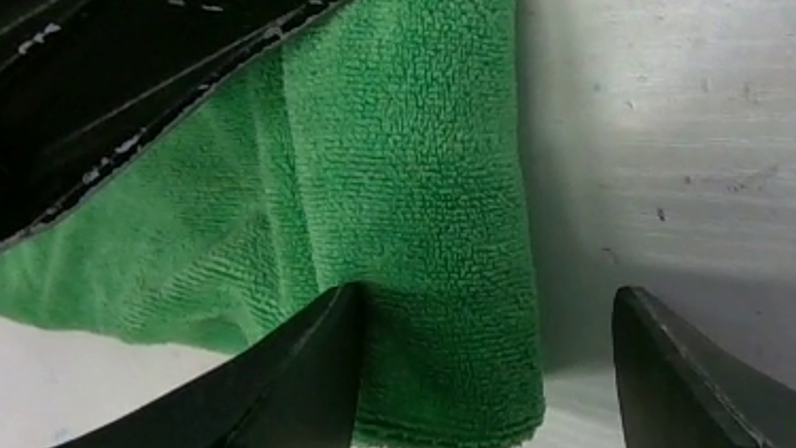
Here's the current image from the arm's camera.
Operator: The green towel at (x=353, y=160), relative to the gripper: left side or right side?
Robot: left
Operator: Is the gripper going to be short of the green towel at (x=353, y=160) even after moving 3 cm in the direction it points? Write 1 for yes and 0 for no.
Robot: 0
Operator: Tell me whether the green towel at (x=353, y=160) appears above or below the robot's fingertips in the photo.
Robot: above
